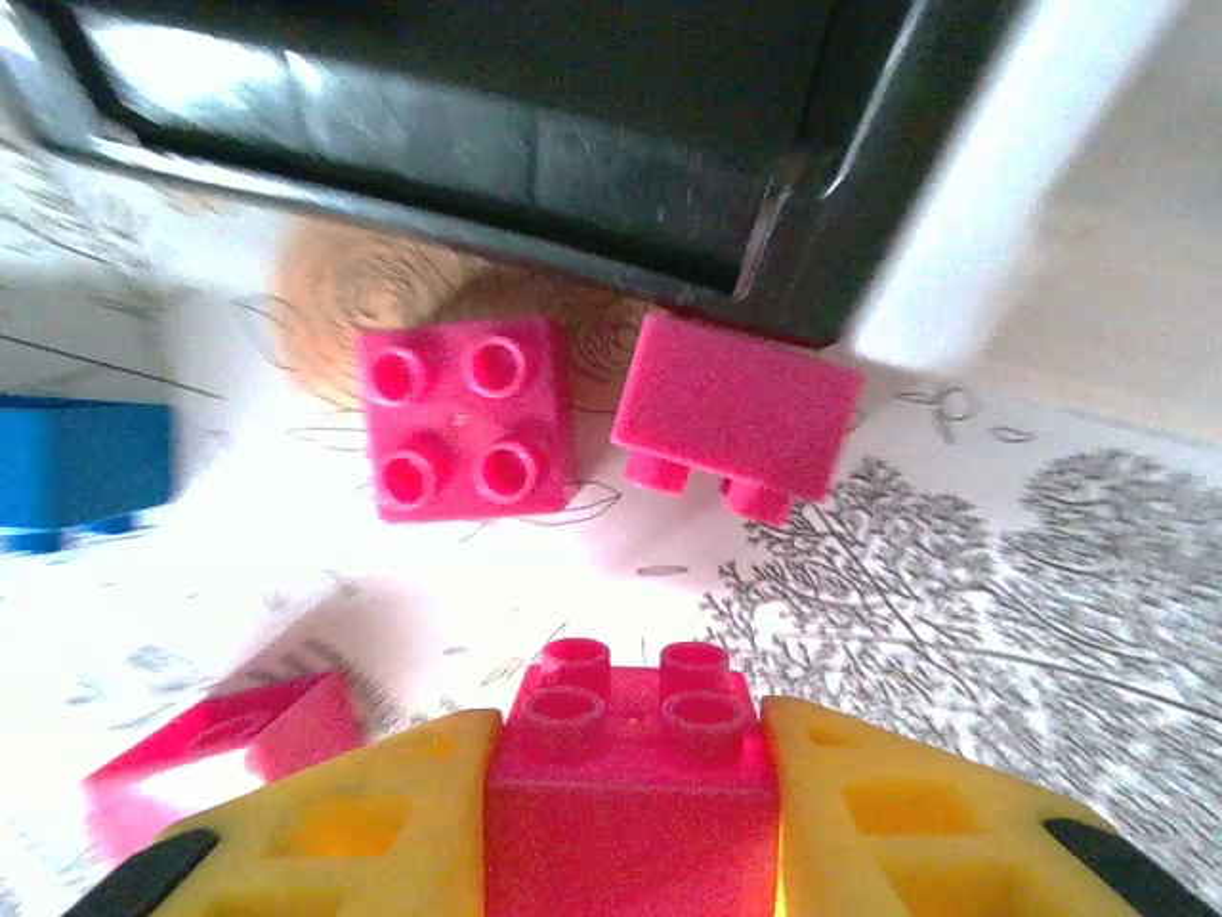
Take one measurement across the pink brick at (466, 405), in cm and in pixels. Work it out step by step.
True size ≈ 3.1 cm
Edge pixels: (459, 323), (477, 519)
Apparent size = √((477 - 459)² + (519 - 323)²) = 197 px
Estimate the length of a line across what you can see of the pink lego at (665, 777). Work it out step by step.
True size ≈ 2.9 cm
Edge pixels: (487, 777), (774, 777)
Apparent size = 774 - 487 = 287 px
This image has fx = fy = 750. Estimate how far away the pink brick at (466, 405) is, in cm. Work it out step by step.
Depth = focal length · true size / apparent size = 750 · 3.1 / 197 = 11.8 cm
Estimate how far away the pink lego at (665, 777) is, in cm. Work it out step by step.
Depth = focal length · true size / apparent size = 750 · 2.9 / 287 = 7.6 cm
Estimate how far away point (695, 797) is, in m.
0.07
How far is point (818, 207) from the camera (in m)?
0.09
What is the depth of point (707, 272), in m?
0.10
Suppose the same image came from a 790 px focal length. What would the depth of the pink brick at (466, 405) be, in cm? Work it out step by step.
Depth = focal length · true size / apparent size = 790 · 3.1 / 197 = 12.4 cm
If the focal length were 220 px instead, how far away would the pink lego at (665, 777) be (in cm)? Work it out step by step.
Depth = focal length · true size / apparent size = 220 · 2.9 / 287 = 2.2 cm
